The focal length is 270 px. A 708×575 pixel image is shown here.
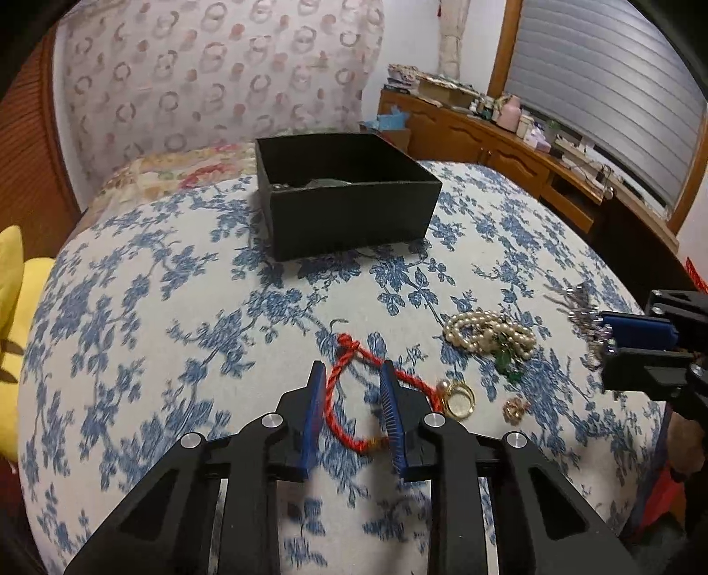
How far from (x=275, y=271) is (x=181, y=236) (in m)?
0.103

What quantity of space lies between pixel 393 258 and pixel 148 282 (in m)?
0.191

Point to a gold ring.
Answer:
[458,397]

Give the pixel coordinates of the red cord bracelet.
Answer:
[329, 407]

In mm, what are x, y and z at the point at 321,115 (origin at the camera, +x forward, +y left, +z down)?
(1704, 240, -1409)

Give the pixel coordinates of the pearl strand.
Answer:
[486, 331]

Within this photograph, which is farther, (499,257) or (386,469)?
(499,257)

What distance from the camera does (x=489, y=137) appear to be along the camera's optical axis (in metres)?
1.143

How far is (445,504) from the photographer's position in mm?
46

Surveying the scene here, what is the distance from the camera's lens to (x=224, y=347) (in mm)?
141

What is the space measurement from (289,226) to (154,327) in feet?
0.368

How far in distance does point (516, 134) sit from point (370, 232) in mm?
1660

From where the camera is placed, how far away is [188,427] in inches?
4.26

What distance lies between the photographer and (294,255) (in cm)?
18.9

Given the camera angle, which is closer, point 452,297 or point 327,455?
point 327,455

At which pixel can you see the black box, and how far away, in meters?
(350,212), 0.178 meters

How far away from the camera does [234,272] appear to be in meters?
0.179

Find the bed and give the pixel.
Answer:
(177,309)

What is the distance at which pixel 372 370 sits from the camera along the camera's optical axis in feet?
0.474

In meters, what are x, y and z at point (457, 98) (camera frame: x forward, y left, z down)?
(1.276, -0.659, -1.285)

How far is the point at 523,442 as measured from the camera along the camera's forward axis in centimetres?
6.1
